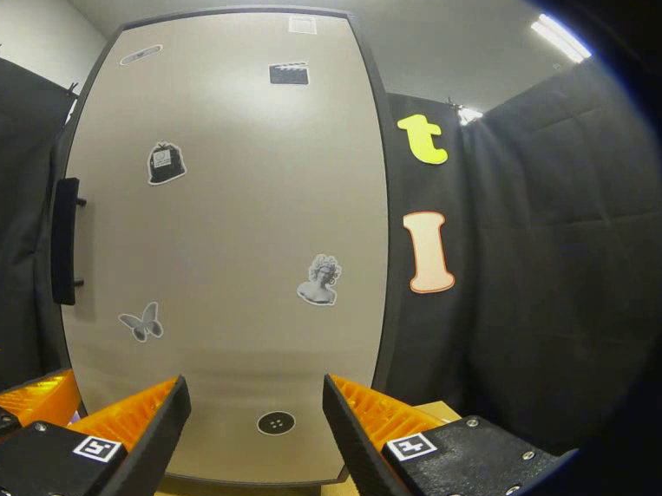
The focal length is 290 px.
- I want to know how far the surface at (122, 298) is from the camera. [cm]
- 23.0 centimetres
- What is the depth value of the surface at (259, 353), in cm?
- 26.2 centimetres
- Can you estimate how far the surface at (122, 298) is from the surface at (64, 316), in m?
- 0.102 metres
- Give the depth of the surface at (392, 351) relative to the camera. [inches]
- 11.3 inches
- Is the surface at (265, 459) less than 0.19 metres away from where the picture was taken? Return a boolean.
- False
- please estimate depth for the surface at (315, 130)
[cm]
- 27.6 centimetres
